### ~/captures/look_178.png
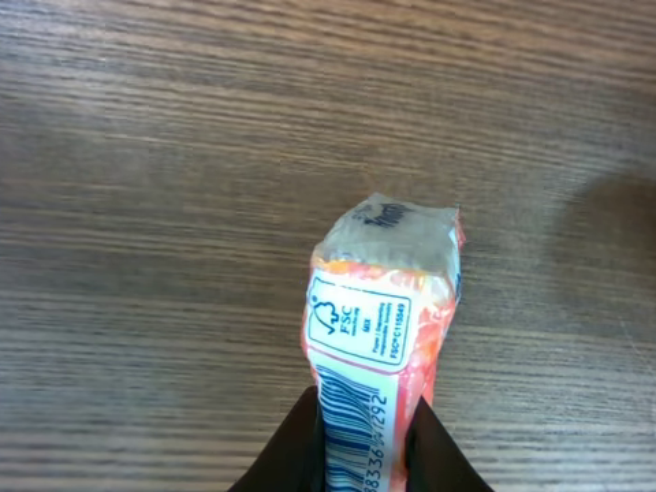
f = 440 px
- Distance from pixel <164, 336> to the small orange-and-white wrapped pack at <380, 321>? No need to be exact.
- Estimated: 91 millimetres.
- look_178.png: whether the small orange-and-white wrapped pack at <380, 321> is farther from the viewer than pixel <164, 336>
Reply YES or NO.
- NO
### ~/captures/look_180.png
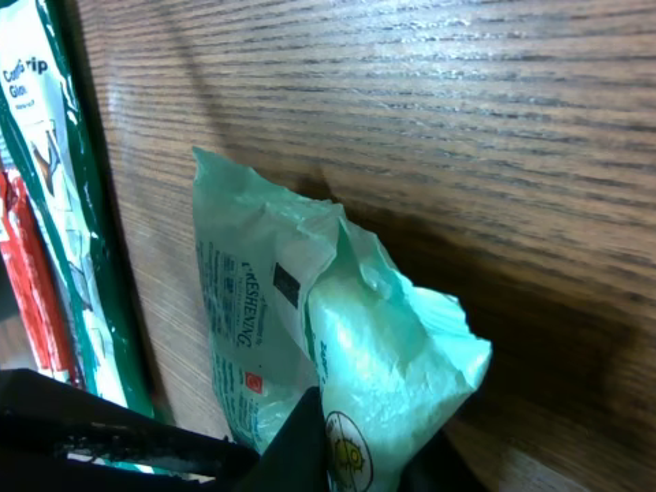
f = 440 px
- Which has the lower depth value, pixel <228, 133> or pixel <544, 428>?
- Pixel <544, 428> is closer.
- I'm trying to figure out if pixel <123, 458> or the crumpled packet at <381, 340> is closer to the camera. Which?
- The crumpled packet at <381, 340>, it seems.
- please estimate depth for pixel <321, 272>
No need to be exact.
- I'd estimate 78 millimetres.
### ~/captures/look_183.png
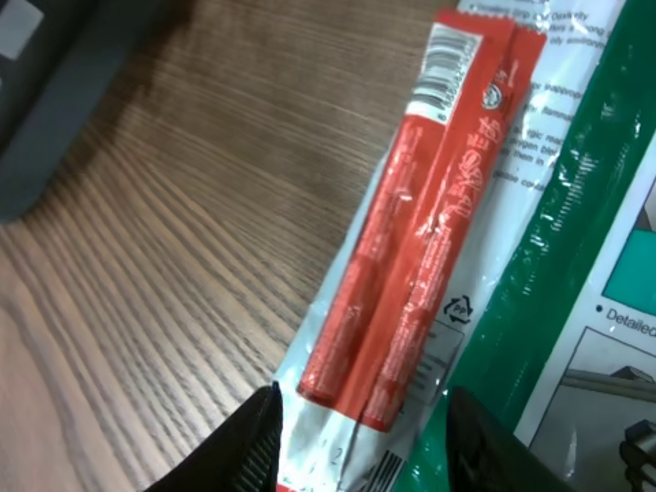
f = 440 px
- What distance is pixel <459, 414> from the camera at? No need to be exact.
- About 79 millimetres from the camera.
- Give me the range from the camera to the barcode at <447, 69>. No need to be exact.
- 125 millimetres or so.
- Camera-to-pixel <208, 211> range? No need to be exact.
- Maybe 195 millimetres.
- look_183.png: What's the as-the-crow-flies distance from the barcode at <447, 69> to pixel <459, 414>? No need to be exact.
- Somewhere around 95 millimetres.
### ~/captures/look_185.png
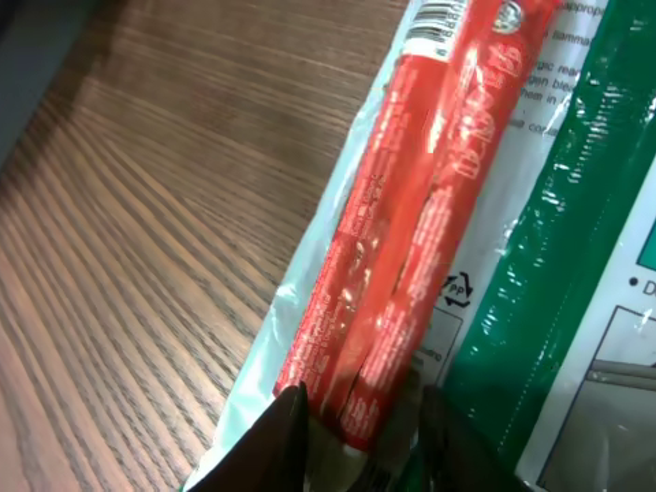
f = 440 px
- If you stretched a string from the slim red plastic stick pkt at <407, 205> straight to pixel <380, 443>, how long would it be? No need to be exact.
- Around 54 millimetres, point to point.
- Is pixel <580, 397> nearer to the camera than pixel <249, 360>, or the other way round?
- That's pixel <580, 397>.
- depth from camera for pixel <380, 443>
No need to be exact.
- Around 100 millimetres.
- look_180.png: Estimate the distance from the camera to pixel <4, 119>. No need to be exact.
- Looks like 235 millimetres.
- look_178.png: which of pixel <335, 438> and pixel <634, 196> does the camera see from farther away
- pixel <634, 196>
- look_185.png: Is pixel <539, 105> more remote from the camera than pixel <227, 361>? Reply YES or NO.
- NO
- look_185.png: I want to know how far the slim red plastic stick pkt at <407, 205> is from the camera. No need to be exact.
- Approximately 94 millimetres.
